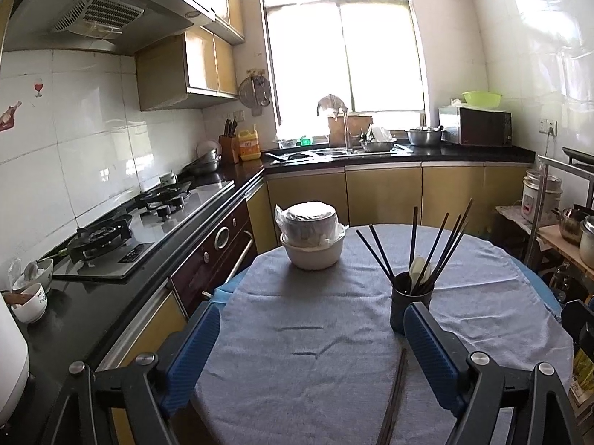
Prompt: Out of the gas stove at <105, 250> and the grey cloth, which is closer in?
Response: the grey cloth

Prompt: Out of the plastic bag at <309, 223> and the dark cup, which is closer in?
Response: the dark cup

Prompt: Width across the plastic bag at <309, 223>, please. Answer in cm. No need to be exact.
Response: around 15 cm

